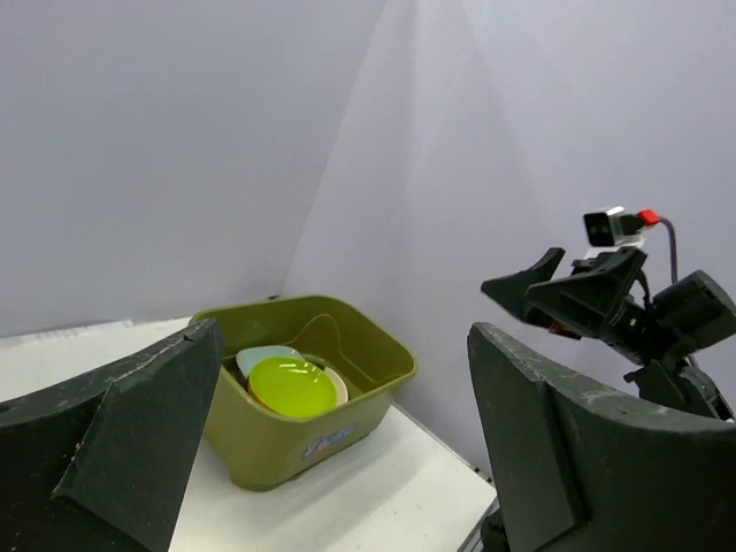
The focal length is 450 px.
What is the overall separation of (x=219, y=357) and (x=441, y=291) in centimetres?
84.2

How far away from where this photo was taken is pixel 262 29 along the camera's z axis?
799mm

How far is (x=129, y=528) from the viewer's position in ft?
0.305

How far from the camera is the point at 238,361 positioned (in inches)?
31.54

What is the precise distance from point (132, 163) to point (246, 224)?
30.7cm

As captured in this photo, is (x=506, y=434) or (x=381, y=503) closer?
(x=506, y=434)

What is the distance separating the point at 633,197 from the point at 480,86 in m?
0.348

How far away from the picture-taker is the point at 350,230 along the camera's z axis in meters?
1.088

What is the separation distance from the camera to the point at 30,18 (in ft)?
1.852

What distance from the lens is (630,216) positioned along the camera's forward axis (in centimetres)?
49.1

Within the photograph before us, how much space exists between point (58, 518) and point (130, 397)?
0.025m

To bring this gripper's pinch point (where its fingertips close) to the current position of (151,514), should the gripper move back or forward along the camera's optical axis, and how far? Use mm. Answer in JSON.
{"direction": "back", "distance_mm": 47}

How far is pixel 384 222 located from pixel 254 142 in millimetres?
329

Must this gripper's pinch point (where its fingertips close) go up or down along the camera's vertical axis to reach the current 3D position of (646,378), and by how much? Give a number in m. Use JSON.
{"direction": "down", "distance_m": 0.087}

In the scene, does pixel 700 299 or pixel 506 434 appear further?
pixel 700 299

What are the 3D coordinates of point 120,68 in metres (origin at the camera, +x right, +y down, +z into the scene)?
(-0.357, -0.316, 0.667)

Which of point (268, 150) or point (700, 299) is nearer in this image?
point (700, 299)

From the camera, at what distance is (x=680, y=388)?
45.1 cm

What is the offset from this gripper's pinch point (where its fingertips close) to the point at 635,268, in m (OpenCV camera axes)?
(0.266, -0.028, 0.273)

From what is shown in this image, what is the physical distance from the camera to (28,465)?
65mm

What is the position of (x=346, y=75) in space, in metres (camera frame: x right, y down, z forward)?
(-0.028, -0.457, 1.002)

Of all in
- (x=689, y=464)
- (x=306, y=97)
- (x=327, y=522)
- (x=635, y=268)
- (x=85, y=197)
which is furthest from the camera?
(x=306, y=97)

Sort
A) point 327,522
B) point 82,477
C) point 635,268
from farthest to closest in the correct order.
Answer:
point 327,522 → point 635,268 → point 82,477

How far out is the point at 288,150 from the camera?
997 mm

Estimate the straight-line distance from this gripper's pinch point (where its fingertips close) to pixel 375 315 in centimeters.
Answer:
92.4

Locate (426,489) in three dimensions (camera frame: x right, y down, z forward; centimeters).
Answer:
(11.8, 37.1, 79.8)

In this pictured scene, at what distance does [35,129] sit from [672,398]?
2.826 feet
